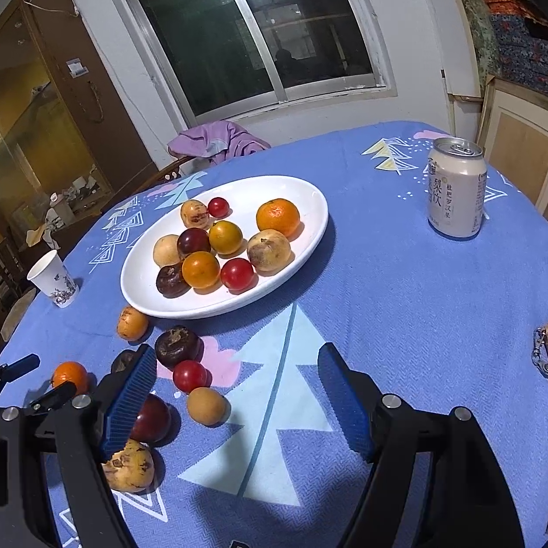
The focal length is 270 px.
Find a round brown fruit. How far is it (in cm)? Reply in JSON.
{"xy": [269, 248], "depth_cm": 24.0}
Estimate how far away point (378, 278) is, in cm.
21.7
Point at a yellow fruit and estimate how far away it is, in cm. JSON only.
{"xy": [225, 234], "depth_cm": 28.9}
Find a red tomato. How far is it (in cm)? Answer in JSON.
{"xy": [189, 372], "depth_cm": 19.4}
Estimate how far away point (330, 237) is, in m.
0.280
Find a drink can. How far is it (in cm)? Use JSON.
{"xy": [456, 163], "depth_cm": 16.2}
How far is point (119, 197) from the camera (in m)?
1.168
